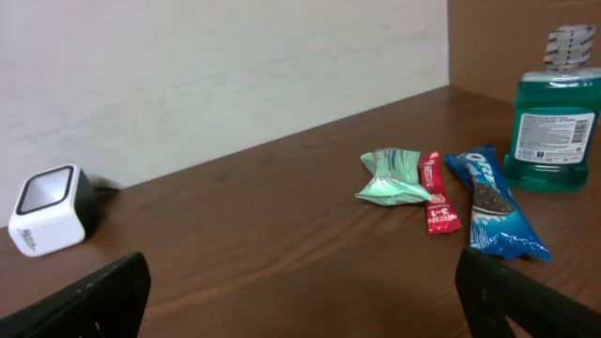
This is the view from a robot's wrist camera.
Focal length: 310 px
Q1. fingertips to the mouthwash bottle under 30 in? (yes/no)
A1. yes

